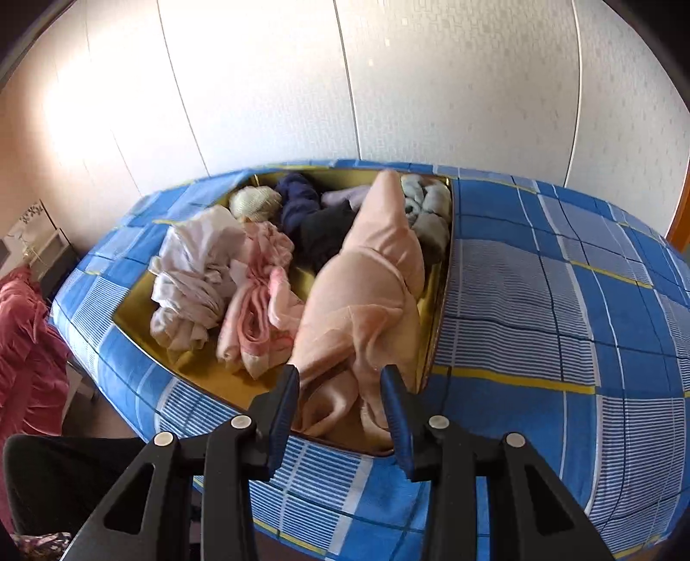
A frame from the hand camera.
Estimate the camera's range to the white wardrobe wall near (345,86).
A. 297cm B. 73cm C. 148cm D. 36cm
-> D
Not the pixel distance, the real one: how far is the yellow-lined tray near (138,311) from the white wardrobe wall near (345,86)?
A. 25cm B. 47cm
-> B
How far is the pink cloth near (259,311) from where the picture was taken?
A. 19cm B. 11cm
-> A
distance camera the blue checked bedspread near (561,311)
A. 19cm B. 42cm
-> A
